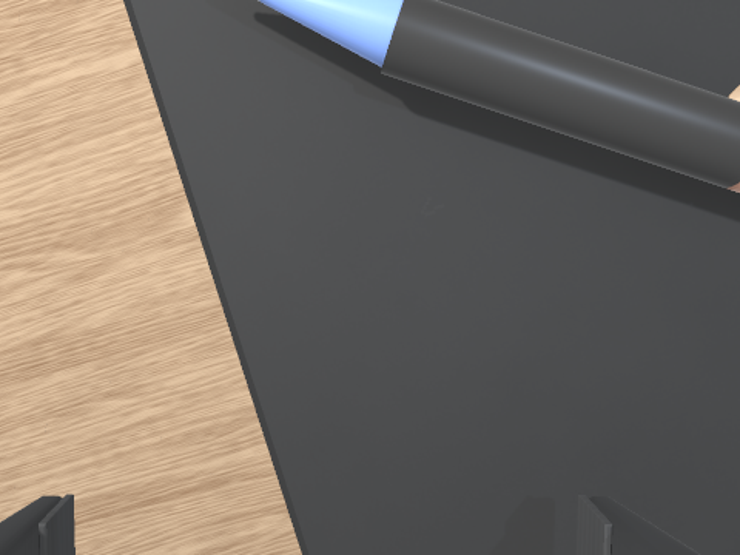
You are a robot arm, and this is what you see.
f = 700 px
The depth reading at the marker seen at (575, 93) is 13.9 centimetres.
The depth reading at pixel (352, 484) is 16.2 centimetres.
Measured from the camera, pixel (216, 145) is 15.4 centimetres away.
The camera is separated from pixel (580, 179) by 15.7 centimetres.
